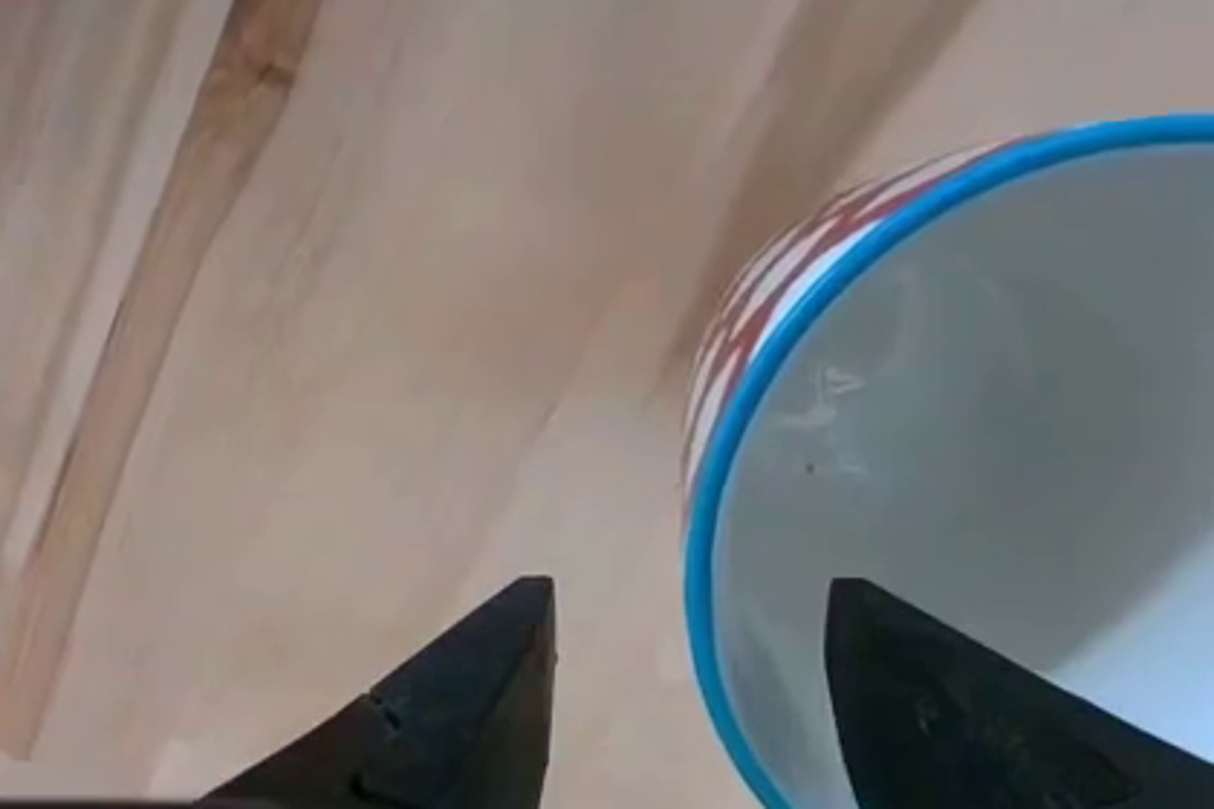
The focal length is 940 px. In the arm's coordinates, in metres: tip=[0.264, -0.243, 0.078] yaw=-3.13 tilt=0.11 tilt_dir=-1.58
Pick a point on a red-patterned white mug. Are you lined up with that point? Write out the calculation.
Red-patterned white mug: at (1206, 541)
Where the gripper would land: (705, 622)
Offset right in the image: about 0.069 m
Offset up in the image: about 0.003 m
Image right, in the arm's axes = (cos(yaw), sin(yaw)) = (cos(-3.13), sin(-3.13)) = (-1.000, -0.012)
Image up, in the arm's axes = (-sin(yaw), cos(yaw)) = (0.012, -1.000)
Move = offset right * image right + offset up * image up = 0.069 * (-1.000, -0.012) + 0.003 * (0.012, -1.000) = (-0.069, -0.004) m
Target = tip + move = (0.264, -0.243) + (-0.069, -0.004) = (0.195, -0.247) m
Distance to move = sqrt((-0.069)^2 + (-0.004)^2) = 0.069 m
Lined up (within 0.02 m)? 0.069 >= 0.02, so no
